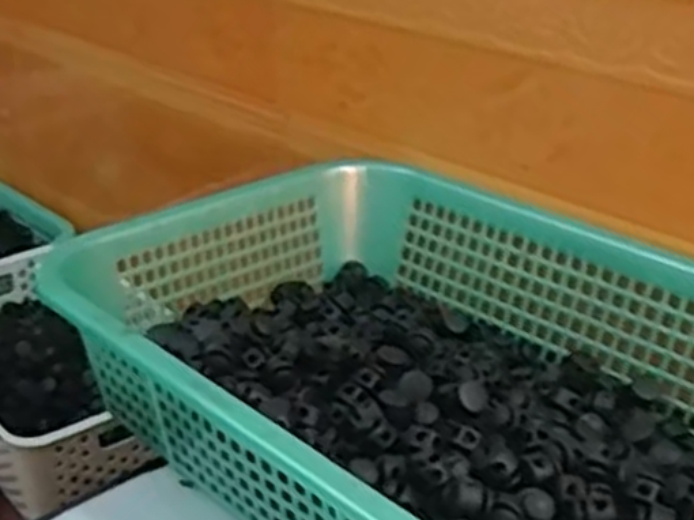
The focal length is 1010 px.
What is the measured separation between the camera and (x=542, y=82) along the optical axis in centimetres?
65.1

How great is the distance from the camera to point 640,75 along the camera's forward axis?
60.2cm

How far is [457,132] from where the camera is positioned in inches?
27.86

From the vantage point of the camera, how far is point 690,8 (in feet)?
1.83

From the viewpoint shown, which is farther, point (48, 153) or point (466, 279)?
point (48, 153)

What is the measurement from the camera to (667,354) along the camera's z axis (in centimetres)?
59.8

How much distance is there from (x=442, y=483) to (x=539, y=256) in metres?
0.27

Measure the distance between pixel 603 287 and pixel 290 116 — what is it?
29.9cm

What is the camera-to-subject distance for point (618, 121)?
624 millimetres

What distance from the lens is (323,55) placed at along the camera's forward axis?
2.517 ft

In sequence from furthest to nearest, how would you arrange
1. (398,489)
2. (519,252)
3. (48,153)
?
(48,153) → (519,252) → (398,489)

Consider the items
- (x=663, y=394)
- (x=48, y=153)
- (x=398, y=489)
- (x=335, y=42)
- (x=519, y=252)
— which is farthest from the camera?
(x=48, y=153)

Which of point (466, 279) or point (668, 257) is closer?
point (668, 257)

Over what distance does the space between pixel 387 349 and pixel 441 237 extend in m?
0.17

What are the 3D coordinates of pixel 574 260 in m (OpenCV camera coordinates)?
(0.141, 0.001, 0.646)

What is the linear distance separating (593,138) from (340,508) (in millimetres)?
323

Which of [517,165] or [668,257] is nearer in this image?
[668,257]

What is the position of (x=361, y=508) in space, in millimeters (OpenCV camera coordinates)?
(5, 100, 407)

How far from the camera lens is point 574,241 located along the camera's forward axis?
64.1 cm

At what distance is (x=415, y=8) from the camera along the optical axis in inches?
27.37

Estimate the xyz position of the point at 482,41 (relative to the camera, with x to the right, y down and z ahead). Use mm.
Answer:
(87, -142, 672)

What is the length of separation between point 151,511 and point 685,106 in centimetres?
36.8

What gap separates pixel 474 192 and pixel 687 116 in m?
0.15
